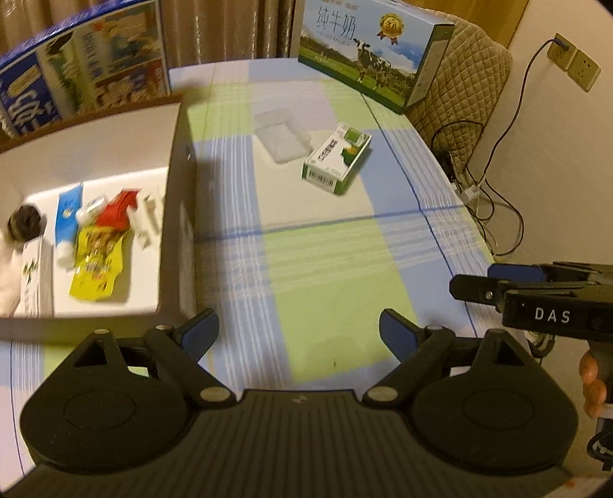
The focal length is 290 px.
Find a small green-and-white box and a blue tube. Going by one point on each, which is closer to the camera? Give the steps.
Small green-and-white box: at (328, 168), depth ≈ 35.0 cm
Blue tube: at (67, 227), depth ≈ 28.1 cm
Compare the depths: 28.1 < 35.0
Closer: blue tube
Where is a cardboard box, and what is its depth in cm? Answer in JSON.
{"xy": [386, 49], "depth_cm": 40.5}
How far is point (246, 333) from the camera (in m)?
0.270
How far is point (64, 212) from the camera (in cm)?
29.8
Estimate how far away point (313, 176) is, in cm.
36.4
